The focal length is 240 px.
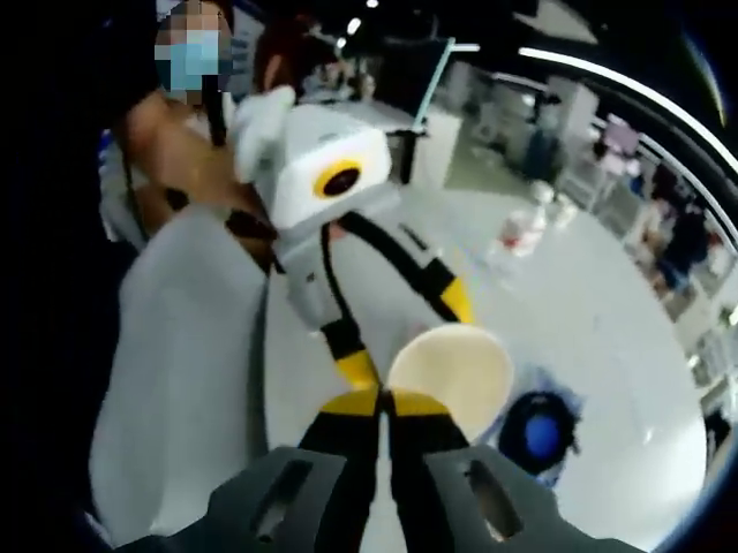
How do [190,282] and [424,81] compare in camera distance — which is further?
[424,81]

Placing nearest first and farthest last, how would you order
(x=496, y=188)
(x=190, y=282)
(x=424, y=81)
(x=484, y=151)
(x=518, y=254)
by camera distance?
(x=190, y=282), (x=518, y=254), (x=424, y=81), (x=496, y=188), (x=484, y=151)

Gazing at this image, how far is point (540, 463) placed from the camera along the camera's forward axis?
17.1 centimetres

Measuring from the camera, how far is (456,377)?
0.126 m

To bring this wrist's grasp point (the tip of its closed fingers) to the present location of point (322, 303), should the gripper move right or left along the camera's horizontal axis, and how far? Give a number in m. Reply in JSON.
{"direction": "left", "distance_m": 0.045}

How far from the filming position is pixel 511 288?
0.375 m

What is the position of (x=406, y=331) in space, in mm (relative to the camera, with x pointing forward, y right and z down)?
(304, 35, 63)

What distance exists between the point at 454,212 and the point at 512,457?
1.561 feet

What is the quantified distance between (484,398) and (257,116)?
0.633ft

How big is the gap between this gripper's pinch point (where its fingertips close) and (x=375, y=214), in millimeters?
106

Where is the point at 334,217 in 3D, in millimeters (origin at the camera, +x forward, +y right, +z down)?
(146, -27, -40)

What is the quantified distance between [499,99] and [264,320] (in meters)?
5.279

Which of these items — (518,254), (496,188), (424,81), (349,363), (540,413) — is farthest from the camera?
(496,188)

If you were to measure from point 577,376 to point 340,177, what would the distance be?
0.414m

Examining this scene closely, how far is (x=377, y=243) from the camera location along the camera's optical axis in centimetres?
15.8

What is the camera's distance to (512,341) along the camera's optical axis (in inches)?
12.05

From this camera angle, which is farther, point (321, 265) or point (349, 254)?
point (349, 254)

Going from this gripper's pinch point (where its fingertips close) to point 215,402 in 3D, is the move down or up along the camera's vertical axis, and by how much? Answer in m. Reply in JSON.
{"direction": "down", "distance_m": 0.062}

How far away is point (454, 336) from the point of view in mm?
126

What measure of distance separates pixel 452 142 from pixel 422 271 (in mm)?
1962

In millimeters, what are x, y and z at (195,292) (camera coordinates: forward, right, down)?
(201, -188, 11)

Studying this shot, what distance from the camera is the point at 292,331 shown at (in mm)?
287

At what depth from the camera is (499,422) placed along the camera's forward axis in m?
0.221

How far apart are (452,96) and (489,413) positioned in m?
5.430

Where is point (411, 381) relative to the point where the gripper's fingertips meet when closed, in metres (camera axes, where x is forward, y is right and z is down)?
(-0.007, 0.006, -0.003)

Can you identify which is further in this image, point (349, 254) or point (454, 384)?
point (349, 254)

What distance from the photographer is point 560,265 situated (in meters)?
0.444
